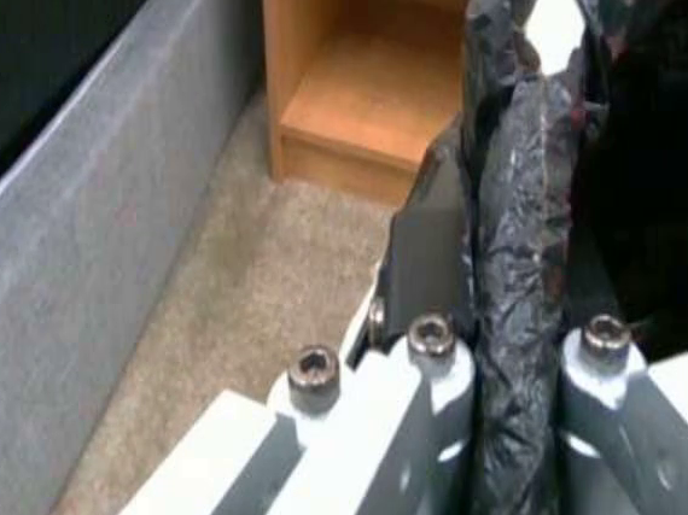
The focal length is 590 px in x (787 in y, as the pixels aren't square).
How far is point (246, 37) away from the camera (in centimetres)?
77.6

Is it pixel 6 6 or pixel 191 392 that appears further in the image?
pixel 191 392

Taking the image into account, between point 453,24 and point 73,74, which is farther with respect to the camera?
point 453,24

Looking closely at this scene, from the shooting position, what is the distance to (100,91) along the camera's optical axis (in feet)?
1.730

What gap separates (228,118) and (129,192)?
23.5cm

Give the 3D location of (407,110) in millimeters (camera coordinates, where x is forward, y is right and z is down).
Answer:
(730, 81, -139)

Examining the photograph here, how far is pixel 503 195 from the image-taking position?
0.322 ft

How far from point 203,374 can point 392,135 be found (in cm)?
29.1

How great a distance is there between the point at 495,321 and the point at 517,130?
2.6 cm

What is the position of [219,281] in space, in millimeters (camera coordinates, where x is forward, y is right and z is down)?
(664, -131, 18)

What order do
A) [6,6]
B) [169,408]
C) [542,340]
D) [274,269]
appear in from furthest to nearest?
[274,269]
[169,408]
[6,6]
[542,340]

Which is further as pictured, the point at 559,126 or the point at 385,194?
the point at 385,194

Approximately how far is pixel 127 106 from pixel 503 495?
1.662ft

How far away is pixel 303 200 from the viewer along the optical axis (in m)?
0.739

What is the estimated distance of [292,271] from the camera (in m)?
0.674

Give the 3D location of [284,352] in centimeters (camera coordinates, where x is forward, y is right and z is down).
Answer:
(61.2, -5.7, 7.0)

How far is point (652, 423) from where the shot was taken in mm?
79

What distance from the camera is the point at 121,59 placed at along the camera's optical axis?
55.5cm

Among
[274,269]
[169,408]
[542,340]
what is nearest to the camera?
[542,340]

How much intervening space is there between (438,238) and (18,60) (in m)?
0.432

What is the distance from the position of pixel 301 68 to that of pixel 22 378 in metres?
0.412

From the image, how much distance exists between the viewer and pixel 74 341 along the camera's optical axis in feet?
1.643

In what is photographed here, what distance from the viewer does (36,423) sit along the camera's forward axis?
47.5 cm
